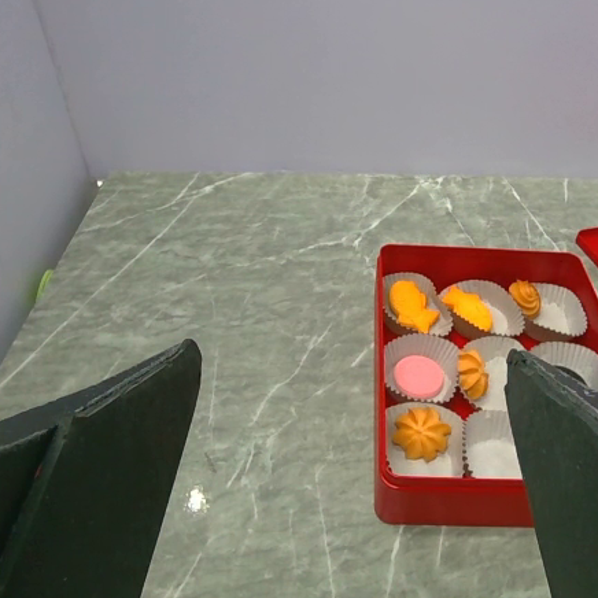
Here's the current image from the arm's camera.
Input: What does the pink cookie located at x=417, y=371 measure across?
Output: 45 millimetres
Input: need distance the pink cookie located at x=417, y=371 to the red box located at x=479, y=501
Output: 142 millimetres
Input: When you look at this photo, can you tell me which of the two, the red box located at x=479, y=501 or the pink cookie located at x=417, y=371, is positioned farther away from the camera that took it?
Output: the pink cookie
